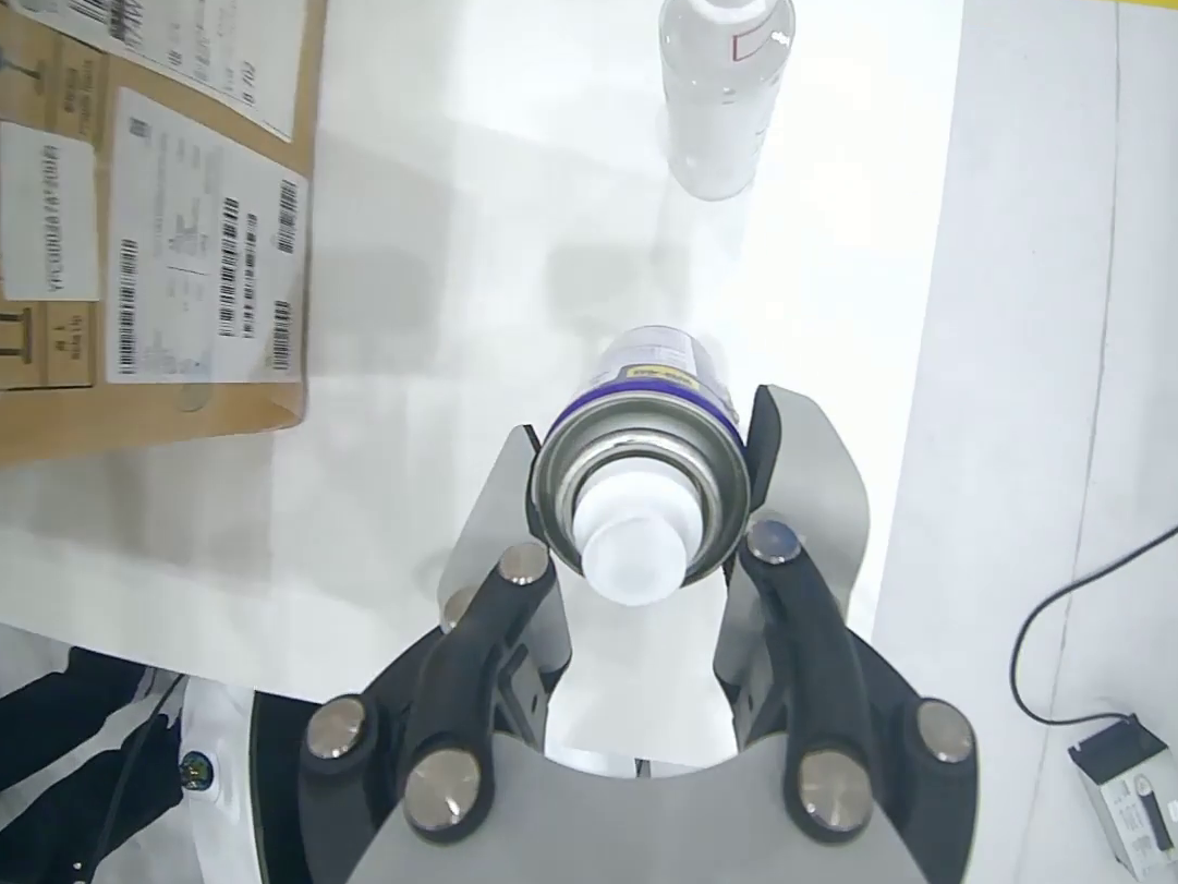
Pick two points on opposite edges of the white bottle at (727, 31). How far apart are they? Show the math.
Actual span ≈ 3.7 cm
Edges: (661, 14), (790, 47)
Span in the image = √((790 − 661)² + (47 − 14)²) = 133 px
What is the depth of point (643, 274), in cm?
25.1
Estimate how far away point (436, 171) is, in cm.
25.3
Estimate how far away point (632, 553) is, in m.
0.085
